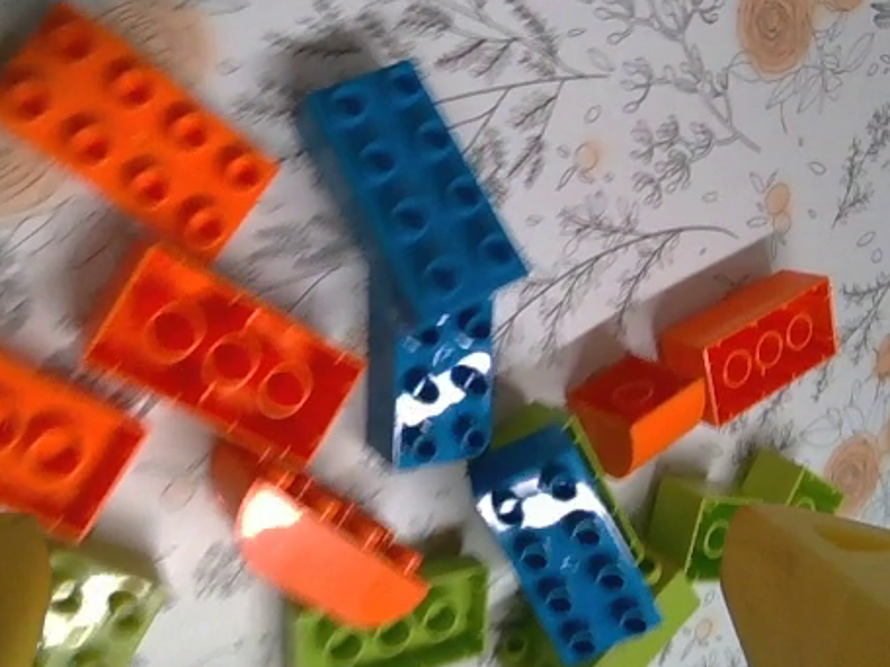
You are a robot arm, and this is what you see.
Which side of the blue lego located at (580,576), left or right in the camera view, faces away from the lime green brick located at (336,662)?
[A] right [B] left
A
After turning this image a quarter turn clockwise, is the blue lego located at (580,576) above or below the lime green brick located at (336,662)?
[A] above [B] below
B
